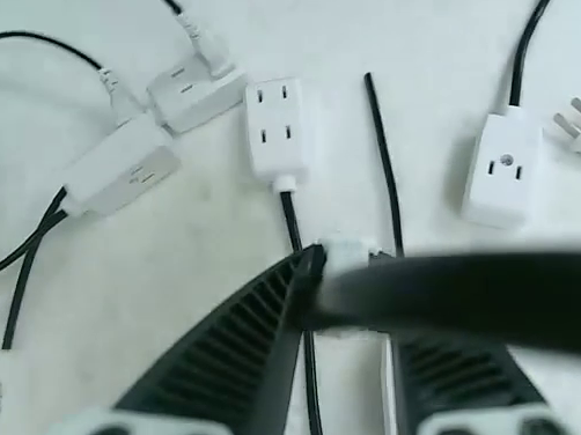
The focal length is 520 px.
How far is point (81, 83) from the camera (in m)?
0.306
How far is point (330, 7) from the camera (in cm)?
29.6
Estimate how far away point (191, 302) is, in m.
0.241
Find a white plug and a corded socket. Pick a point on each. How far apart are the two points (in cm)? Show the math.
White plug: pixel (501, 181), depth ~ 22.7 cm
Corded socket: pixel (188, 97), depth ~ 25.9 cm
Gap across the image ~ 15.1 cm
Depth gap = 25.9 - 22.7 = 3.2 cm
Total distance = sqrt(gap across the image**2 + depth gap**2) = sqrt(15.1**2 + 3.2**2) = 15.4 cm
